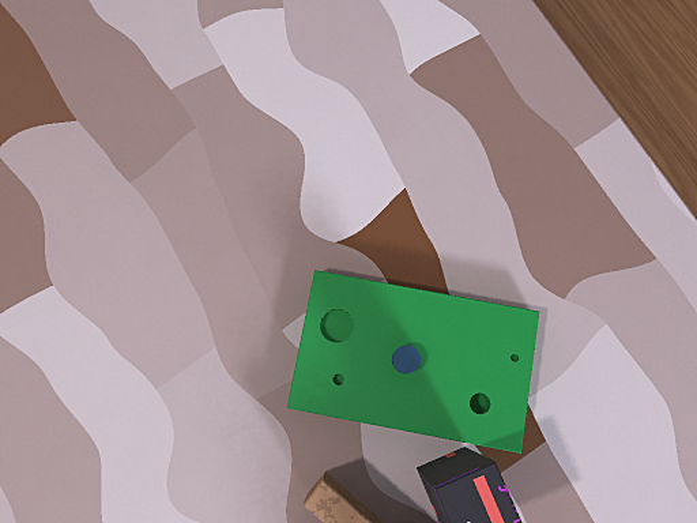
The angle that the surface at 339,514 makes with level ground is 0 deg.
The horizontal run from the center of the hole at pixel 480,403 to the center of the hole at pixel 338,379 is 0.07 m.
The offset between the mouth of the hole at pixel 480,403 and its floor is 0.01 m.
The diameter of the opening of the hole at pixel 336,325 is 0.02 m.
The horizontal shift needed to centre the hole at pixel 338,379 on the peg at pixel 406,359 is 0.04 m.
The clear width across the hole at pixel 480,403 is 0.01 m.
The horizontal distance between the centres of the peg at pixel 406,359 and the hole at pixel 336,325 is 0.04 m.
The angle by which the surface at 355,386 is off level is 0 deg.
